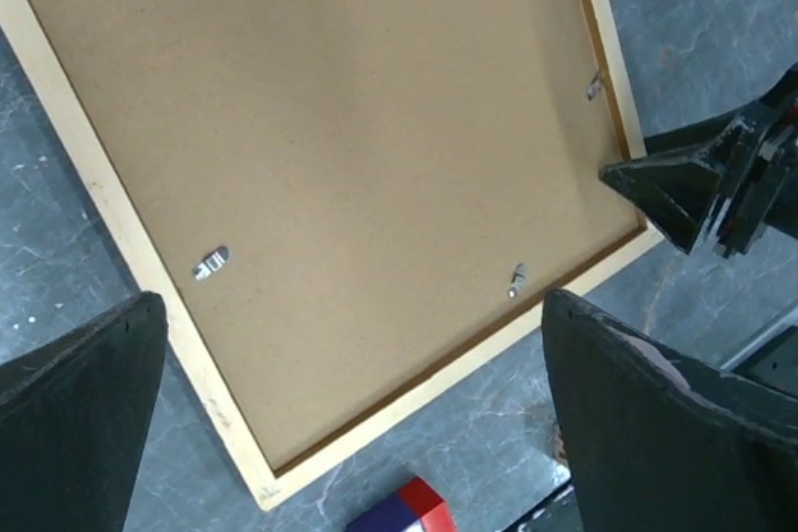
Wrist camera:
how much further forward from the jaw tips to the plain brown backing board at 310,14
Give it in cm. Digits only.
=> 23.1
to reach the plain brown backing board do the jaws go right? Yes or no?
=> No.
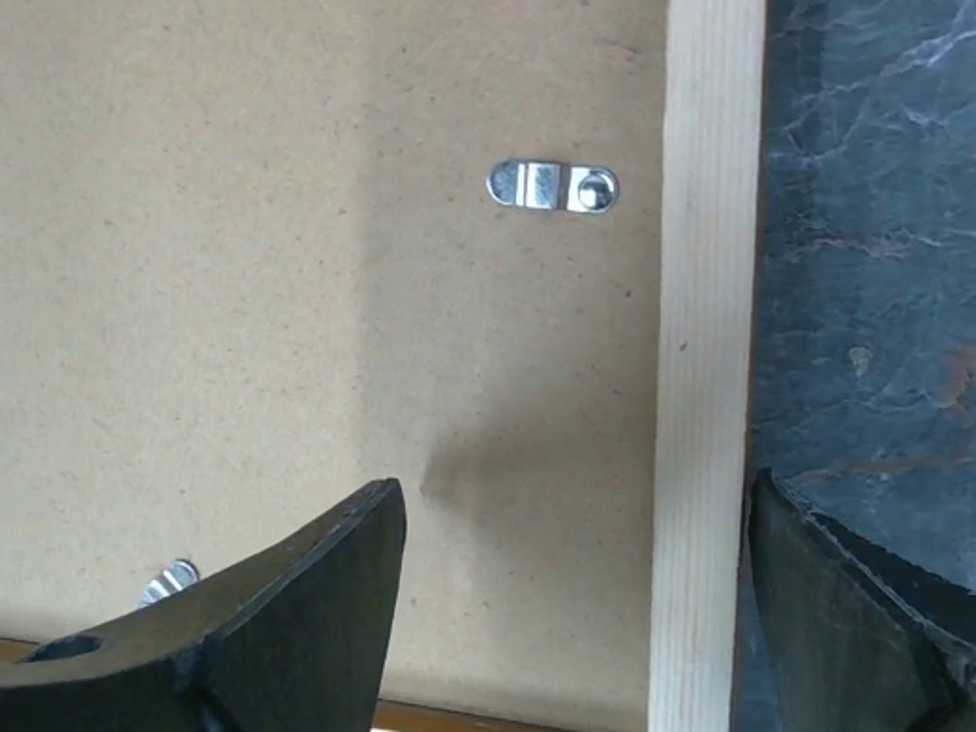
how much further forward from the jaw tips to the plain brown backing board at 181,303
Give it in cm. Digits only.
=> 4.3
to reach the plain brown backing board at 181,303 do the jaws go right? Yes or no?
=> No.
